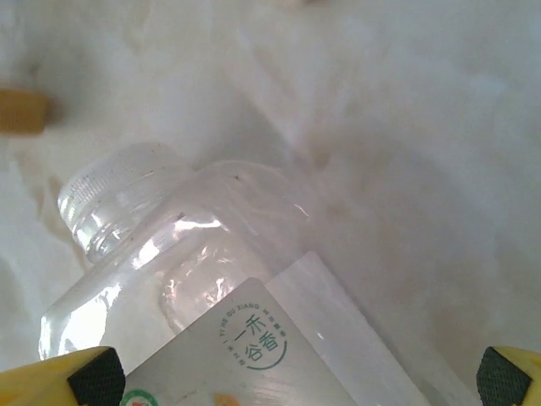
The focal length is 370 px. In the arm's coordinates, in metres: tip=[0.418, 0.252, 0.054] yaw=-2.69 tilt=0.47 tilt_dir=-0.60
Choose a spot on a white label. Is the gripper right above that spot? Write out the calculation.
White label: at (197, 391)
Where the gripper would land: (329, 318)
Gap right in the picture ≈ -0.027 m
Gap up in the picture ≈ -0.008 m
Picture right, in the arm's axes = (cos(yaw), sin(yaw)) = (cos(-2.69), sin(-2.69)) = (-0.900, -0.436)
Picture up, in the arm's axes = (-sin(yaw), cos(yaw)) = (0.436, -0.900)
Move = gap right × picture right + gap up × picture up = -0.027 × (-0.900, -0.436) + (-0.008) × (0.436, -0.900) = (0.021, 0.019) m
New position = tip + move = (0.418, 0.252) + (0.021, 0.019) = (0.439, 0.271) m
Distance to move = √(0.021² + 0.019²) = 0.028 m
Lined up (within 0.02 m)? 0.028 ≥ 0.02, so no
